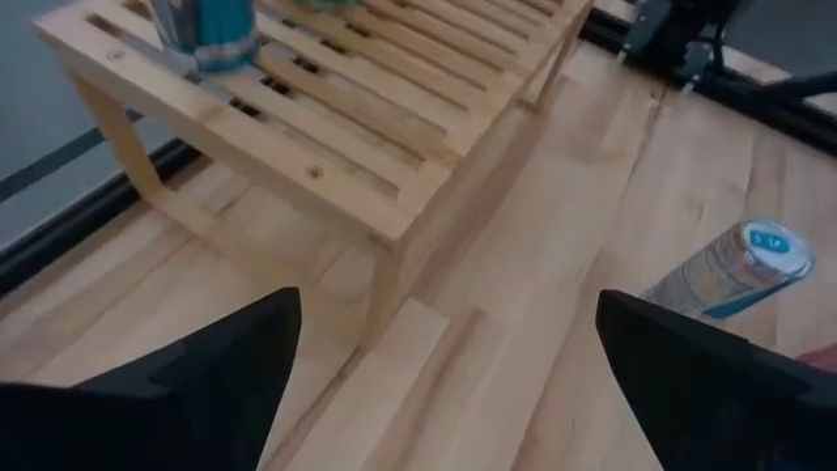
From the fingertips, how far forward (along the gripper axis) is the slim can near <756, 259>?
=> 166 mm
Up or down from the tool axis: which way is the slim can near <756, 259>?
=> Down
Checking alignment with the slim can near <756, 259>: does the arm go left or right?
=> Right
